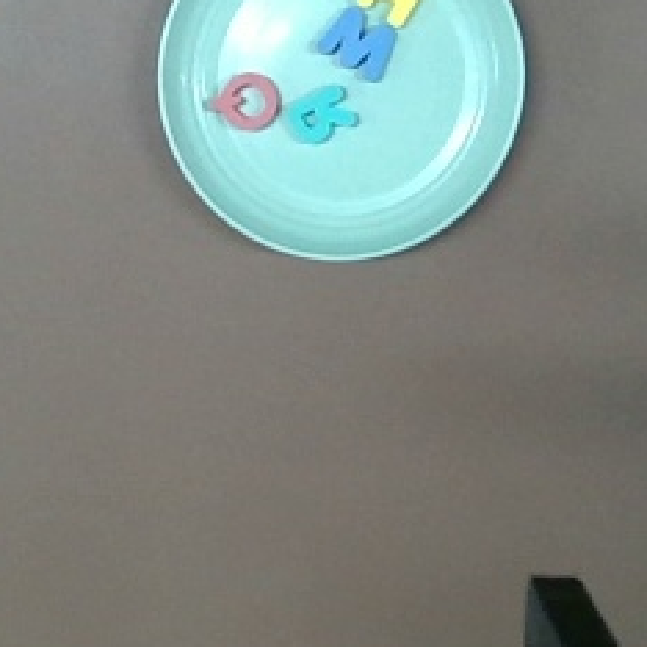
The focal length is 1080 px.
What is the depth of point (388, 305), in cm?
62.6
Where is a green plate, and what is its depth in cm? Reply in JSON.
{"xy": [438, 172], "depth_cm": 60.3}
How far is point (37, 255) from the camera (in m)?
0.64
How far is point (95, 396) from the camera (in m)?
0.65
